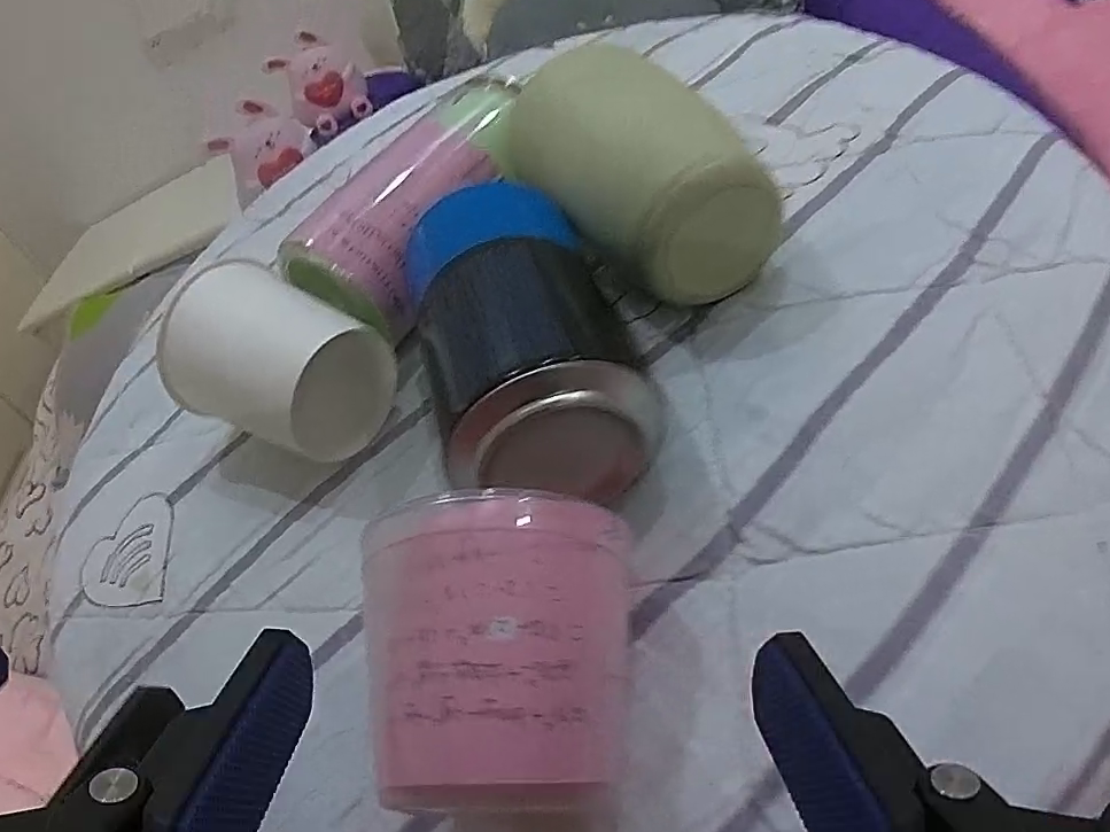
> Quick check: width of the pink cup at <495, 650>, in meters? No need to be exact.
0.06
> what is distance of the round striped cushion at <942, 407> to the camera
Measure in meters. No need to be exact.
0.19
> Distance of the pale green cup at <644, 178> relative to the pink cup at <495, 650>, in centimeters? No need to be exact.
16
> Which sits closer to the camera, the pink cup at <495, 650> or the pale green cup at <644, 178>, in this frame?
pink cup
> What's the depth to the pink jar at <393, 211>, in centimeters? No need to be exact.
27
